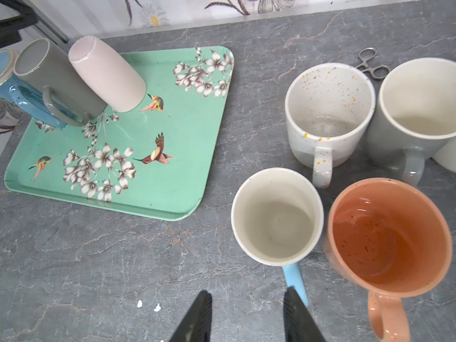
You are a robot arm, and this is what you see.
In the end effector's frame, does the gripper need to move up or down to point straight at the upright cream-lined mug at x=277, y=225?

down

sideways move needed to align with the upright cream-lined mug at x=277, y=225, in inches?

right by 1.8 in

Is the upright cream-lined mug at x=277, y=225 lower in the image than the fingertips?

no

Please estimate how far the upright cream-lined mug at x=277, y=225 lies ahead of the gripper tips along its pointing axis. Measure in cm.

17.1 cm

